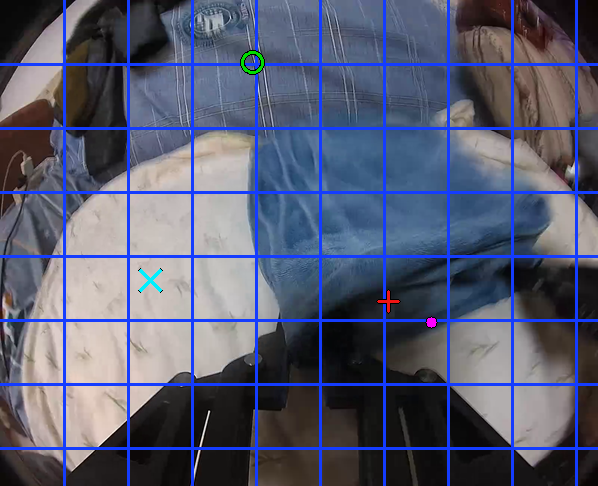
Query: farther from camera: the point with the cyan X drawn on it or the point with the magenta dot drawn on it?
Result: The point with the cyan X drawn on it.
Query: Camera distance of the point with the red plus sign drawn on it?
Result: 0.095 m.
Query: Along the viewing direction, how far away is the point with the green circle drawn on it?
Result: 0.307 m.
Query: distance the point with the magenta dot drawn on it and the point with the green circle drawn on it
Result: 0.463 m.
